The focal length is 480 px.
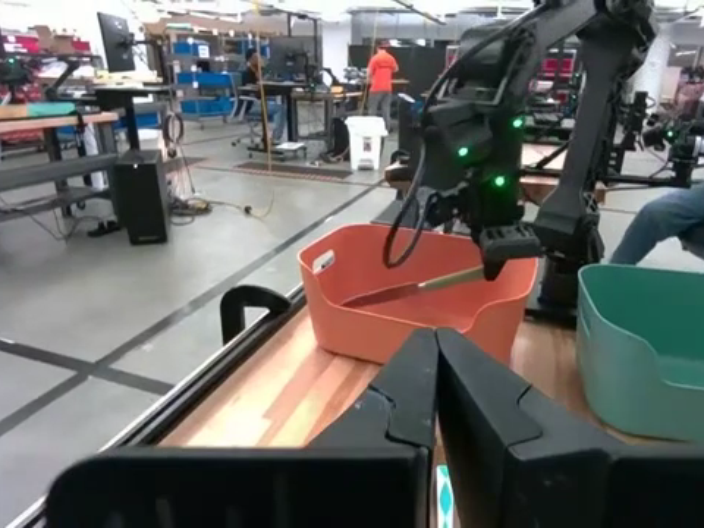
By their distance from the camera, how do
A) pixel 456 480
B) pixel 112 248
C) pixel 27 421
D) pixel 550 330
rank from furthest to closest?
1. pixel 112 248
2. pixel 27 421
3. pixel 550 330
4. pixel 456 480

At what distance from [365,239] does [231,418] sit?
12.45 inches

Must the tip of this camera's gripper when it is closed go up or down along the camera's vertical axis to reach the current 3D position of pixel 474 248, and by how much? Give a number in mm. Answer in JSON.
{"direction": "up", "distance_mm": 41}

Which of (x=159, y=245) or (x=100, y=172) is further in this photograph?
(x=100, y=172)

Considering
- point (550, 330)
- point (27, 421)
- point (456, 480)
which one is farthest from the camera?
point (27, 421)

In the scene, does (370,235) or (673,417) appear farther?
(370,235)

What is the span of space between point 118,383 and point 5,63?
277.9 centimetres

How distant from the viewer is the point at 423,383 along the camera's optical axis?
0.246 ft

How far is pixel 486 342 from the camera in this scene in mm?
496

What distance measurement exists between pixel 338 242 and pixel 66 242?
3.546 meters

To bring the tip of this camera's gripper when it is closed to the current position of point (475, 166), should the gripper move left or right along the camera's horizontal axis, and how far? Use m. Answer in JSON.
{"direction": "right", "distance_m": 0.106}

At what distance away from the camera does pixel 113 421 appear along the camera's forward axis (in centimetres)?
178.2

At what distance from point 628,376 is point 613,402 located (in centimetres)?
3.9

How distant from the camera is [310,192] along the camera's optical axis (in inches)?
192.01

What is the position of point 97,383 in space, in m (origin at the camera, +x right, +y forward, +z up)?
(-1.028, 2.011, -0.487)

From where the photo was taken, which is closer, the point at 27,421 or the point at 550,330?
the point at 550,330

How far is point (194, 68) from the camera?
5.588 metres

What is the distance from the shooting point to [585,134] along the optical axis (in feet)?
1.967

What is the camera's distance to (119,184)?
11.527ft

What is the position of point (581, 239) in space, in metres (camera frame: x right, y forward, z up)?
(0.311, 0.617, 0.033)

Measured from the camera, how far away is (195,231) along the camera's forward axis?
3851 millimetres

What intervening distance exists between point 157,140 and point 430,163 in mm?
5312

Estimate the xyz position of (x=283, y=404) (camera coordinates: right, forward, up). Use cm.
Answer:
(-7.2, 51.5, -15.0)

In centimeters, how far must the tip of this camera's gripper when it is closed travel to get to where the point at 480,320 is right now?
38.9

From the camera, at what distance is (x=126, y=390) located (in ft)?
6.437

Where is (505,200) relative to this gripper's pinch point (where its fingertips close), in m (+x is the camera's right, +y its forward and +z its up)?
(0.143, 0.383, 0.087)

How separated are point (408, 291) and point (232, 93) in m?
5.740
